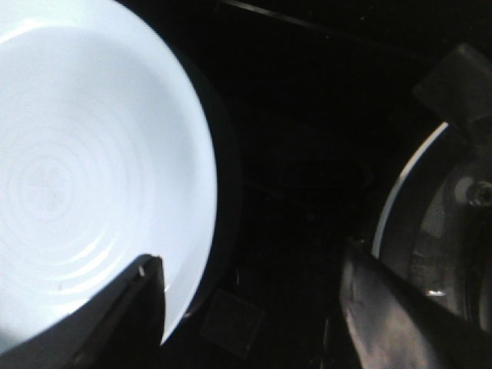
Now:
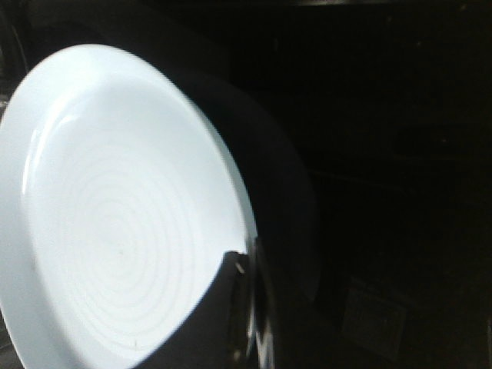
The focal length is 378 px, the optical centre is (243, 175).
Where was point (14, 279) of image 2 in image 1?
out of view
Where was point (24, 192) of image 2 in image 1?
out of view
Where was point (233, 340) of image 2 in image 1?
on the gripper
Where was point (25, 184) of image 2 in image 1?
out of view
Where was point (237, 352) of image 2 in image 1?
on the gripper
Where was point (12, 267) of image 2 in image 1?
out of view
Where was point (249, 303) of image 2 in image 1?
on the gripper
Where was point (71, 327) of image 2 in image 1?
out of view
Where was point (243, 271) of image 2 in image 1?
on the gripper
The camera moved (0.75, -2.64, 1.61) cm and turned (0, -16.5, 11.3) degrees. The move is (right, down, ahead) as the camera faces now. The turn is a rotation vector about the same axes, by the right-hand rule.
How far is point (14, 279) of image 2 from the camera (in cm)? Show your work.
Match in image 1: out of view, so can't triangulate
Estimated depth ≈ 20.5 cm
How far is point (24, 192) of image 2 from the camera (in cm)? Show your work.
Match in image 1: out of view, so can't triangulate
Estimated depth ≈ 20.5 cm
